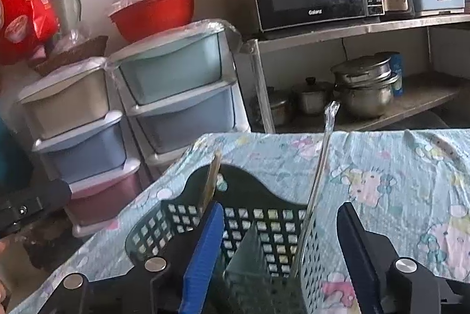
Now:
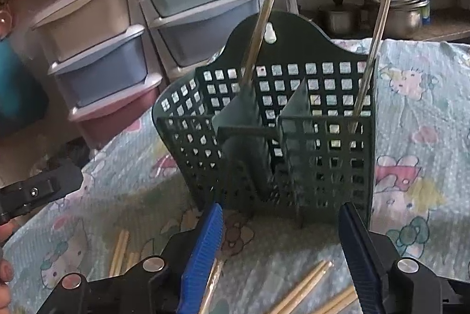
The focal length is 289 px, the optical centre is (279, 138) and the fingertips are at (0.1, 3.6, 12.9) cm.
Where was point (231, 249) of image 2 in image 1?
out of view
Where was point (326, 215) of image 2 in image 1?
out of view
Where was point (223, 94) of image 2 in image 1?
[186, 224]
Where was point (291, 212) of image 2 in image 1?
out of view
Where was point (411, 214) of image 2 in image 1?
out of view
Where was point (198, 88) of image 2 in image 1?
[164, 217]
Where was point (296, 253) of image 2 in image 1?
out of view
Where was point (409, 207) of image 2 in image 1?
out of view
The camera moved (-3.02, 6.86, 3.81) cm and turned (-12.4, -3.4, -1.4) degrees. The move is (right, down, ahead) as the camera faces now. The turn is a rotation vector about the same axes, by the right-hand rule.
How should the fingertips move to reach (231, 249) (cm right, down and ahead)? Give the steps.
Same point in image 1: out of view, so can't triangulate
Depth ~ 23.0 cm
Right of the camera ~ -4.1 cm
Down from the camera ~ 9.4 cm
Offset = (right, down, depth) - fingertips = (-4.1, 9.4, 23.0) - (0.1, 3.6, 12.9) = (-4.2, 5.8, 10.1) cm
Would closing now pinch that exact spot? no
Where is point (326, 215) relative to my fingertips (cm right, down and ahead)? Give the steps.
Same point in image 1: out of view, so can't triangulate
Depth ~ 22.7 cm
Right of the camera ~ 3.8 cm
Down from the camera ~ 6.3 cm
Offset = (right, down, depth) - fingertips = (3.8, 6.3, 22.7) - (0.1, 3.6, 12.9) = (3.7, 2.7, 9.8) cm
Would closing now pinch that exact spot? no
